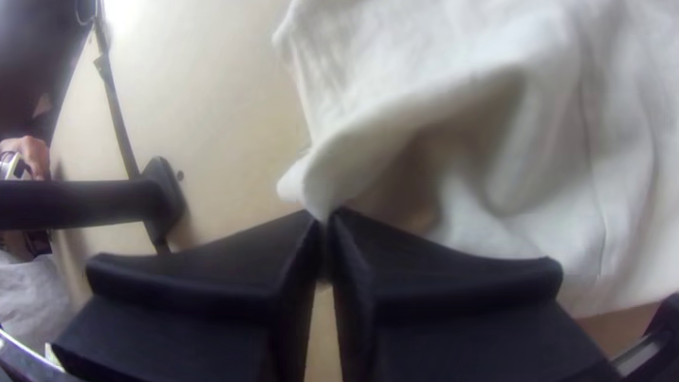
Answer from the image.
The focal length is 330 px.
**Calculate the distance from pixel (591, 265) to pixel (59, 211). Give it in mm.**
244 millimetres

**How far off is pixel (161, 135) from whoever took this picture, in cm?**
19.3 centimetres

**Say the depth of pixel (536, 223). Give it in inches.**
3.9 inches

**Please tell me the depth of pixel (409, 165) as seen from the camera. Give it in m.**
0.113 metres

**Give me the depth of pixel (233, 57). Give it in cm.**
16.0 centimetres

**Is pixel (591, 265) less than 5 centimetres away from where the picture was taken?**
no

